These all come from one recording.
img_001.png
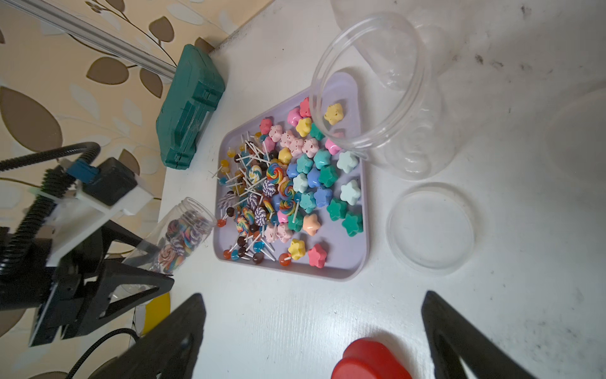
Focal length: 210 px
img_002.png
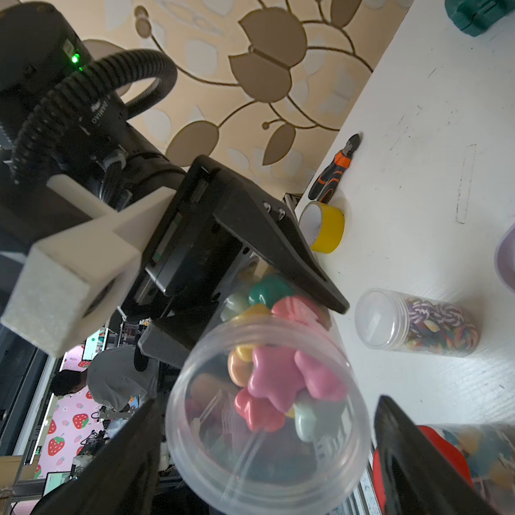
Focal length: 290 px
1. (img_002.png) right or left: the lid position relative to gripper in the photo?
Right
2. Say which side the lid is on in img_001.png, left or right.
Right
